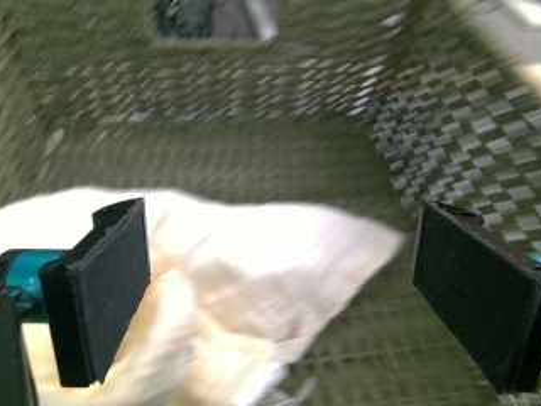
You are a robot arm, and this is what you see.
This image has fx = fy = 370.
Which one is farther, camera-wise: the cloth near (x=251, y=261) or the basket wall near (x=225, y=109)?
the basket wall
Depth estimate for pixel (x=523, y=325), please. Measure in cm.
6.9 cm
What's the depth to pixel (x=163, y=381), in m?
0.157 m
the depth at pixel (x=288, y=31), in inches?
9.8 in
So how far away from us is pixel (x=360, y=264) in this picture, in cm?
22.5 cm
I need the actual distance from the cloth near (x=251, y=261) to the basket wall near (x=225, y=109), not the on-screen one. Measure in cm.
14.3 cm
